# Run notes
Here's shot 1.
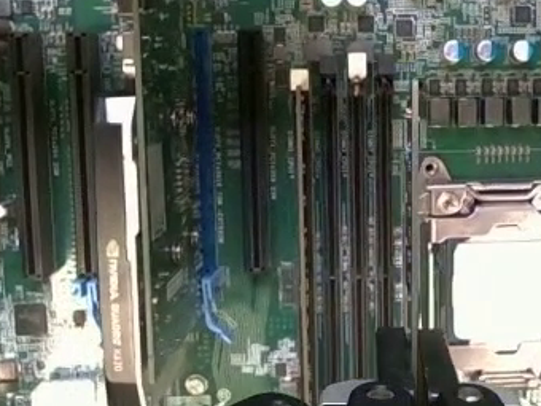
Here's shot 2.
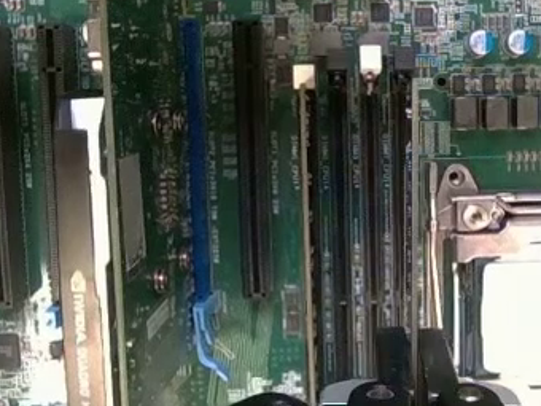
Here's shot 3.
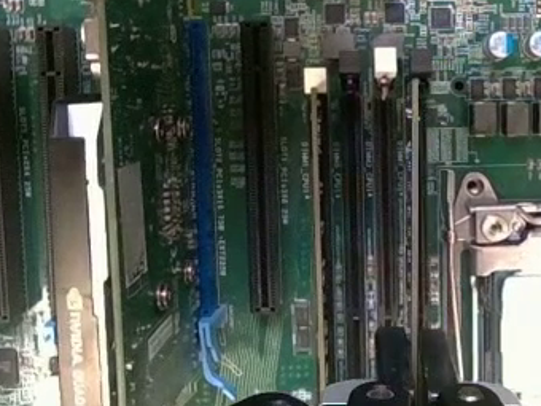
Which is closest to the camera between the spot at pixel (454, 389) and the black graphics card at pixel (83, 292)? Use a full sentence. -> Between the spot at pixel (454, 389) and the black graphics card at pixel (83, 292), the one that comes first in depth is the spot at pixel (454, 389).
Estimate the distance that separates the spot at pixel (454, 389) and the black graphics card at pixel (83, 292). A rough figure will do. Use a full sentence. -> The distance of the spot at pixel (454, 389) from the black graphics card at pixel (83, 292) is about 78 mm.
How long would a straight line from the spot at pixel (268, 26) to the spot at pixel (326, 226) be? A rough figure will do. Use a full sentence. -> The vector from the spot at pixel (268, 26) to the spot at pixel (326, 226) has a length of 65 mm.
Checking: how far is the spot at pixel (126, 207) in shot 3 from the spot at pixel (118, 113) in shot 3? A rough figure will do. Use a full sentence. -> The vector from the spot at pixel (126, 207) in shot 3 to the spot at pixel (118, 113) in shot 3 has a length of 20 mm.
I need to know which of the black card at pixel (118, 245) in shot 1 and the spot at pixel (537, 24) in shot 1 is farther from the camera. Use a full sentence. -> Of the black card at pixel (118, 245) in shot 1 and the spot at pixel (537, 24) in shot 1, the one sitting further away is the spot at pixel (537, 24) in shot 1.
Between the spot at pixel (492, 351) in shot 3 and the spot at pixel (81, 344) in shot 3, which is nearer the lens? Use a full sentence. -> Of the two, the spot at pixel (81, 344) in shot 3 and the spot at pixel (492, 351) in shot 3, the one nearest the camera is the spot at pixel (81, 344) in shot 3.
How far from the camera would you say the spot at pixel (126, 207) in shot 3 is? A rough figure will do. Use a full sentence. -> Judging by eye, the spot at pixel (126, 207) in shot 3 is 142 mm from the camera.
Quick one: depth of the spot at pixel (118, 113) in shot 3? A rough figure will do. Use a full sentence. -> Measured from the camera, the spot at pixel (118, 113) in shot 3 is 137 mm away.
